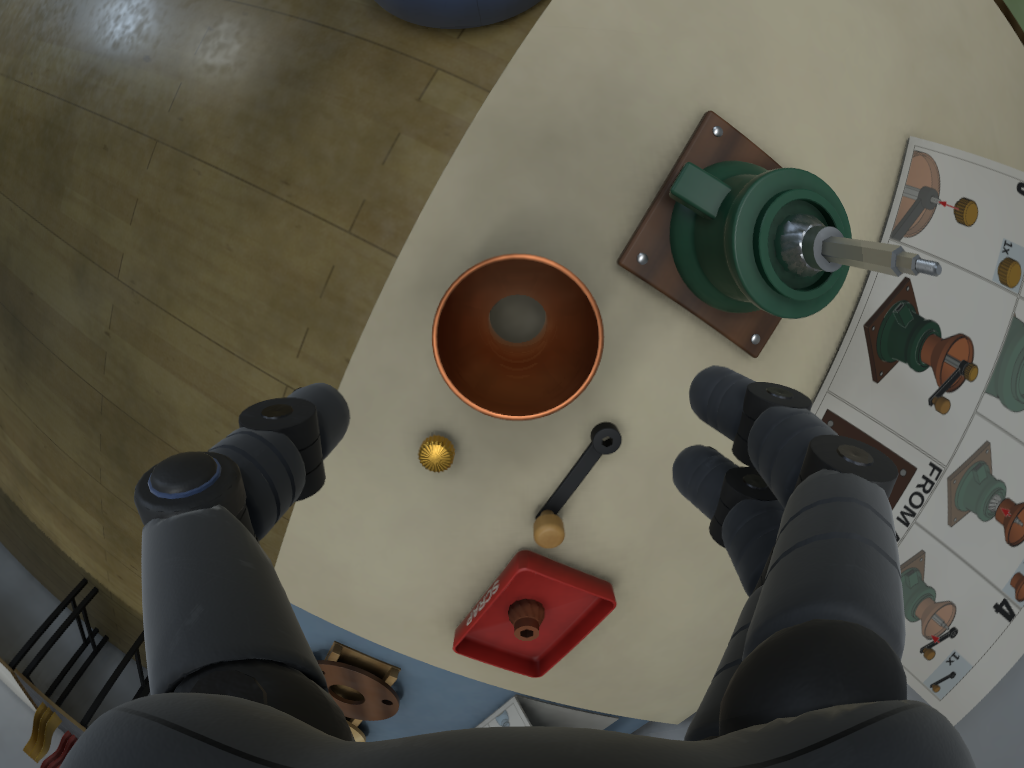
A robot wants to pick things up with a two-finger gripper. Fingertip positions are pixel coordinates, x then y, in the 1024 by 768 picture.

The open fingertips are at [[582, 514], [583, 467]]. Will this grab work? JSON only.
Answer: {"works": false, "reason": "misses"}

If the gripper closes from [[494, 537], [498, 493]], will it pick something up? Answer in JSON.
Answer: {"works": false, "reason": "misses"}

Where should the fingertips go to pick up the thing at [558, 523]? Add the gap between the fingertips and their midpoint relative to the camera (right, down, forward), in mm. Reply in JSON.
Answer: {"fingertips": [[520, 518], [574, 513]], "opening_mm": 46, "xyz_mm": [31, 114, 381]}

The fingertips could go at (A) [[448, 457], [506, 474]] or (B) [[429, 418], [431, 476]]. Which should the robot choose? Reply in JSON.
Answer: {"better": "B", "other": "finger_hits_object"}

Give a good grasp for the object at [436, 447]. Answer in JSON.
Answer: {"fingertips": [[409, 438], [467, 458]]}

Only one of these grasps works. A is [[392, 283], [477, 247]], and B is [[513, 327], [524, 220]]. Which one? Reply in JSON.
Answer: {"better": "B", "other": "finger_hits_object"}

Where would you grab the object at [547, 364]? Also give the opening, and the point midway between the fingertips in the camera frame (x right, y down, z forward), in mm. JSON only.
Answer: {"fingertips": [[530, 328], [610, 328]], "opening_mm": 52, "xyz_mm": [38, -35, 289]}

